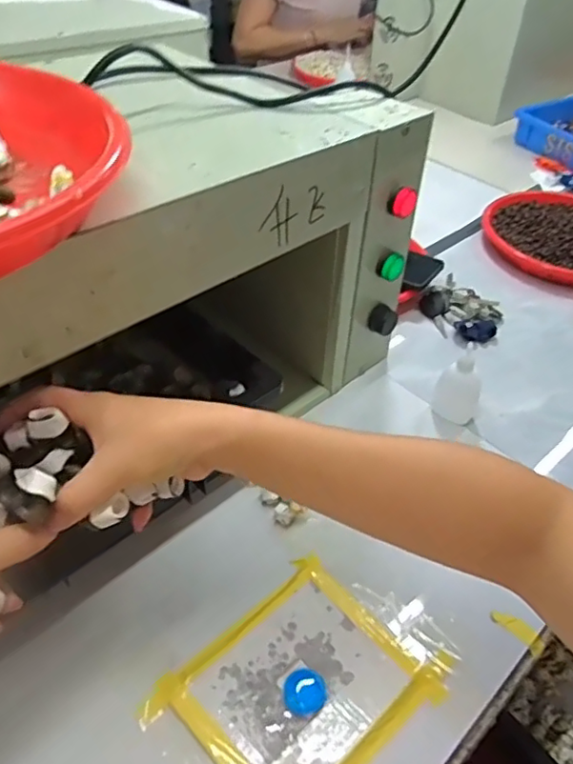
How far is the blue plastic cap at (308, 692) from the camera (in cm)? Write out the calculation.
Opposite edges: (304, 667), (304, 718)
Real span ≈ 3.6 cm
Span in the image = 718 - 667 = 51 px
Focal length ≈ 590 px
Distance = focal length × real span / span in the image = 590 × 3.6 / 51 = 41.6 cm
